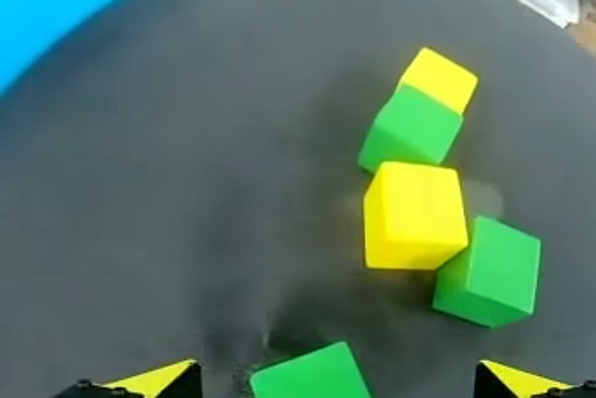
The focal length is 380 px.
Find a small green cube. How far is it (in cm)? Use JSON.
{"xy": [414, 129], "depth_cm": 13.6}
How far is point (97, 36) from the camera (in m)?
0.16
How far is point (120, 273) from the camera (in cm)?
12.3
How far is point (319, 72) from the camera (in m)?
0.18
